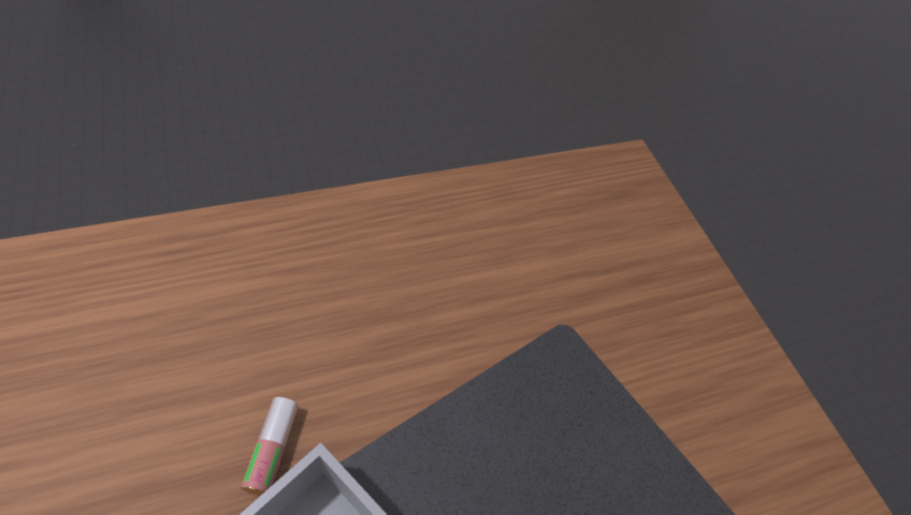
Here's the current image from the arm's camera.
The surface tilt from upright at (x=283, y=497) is 0 deg.
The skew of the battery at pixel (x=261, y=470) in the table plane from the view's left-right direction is 81 deg.
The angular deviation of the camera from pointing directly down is 36 deg.
